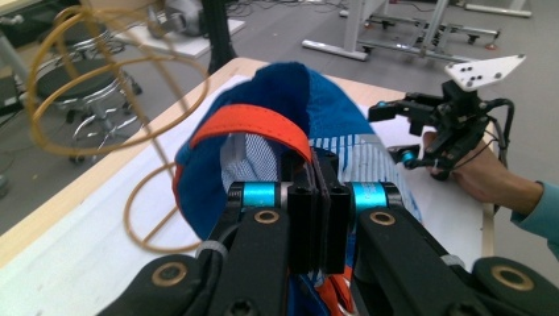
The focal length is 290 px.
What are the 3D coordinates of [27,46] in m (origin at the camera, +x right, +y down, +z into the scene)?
(-1.795, -0.792, 2.020)

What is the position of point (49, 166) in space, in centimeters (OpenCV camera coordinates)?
(-109.6, 4.1, 135.0)

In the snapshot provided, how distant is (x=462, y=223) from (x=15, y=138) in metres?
1.997

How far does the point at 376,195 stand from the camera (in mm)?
84

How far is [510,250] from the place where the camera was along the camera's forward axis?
106.1 centimetres

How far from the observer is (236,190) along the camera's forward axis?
87 millimetres

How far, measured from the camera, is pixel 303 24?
8.290ft

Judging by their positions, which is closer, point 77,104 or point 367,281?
point 367,281

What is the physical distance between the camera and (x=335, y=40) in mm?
2282

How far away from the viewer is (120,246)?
1.169 feet

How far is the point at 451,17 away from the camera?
2.533 m

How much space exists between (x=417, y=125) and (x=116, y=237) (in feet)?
1.396

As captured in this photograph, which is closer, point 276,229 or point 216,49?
point 276,229

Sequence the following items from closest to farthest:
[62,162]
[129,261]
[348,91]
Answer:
[129,261] < [348,91] < [62,162]

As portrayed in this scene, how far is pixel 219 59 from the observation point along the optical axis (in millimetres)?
1449

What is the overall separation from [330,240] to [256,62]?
702 millimetres

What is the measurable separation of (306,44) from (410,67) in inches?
30.55

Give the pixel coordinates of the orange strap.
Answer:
(255, 124)
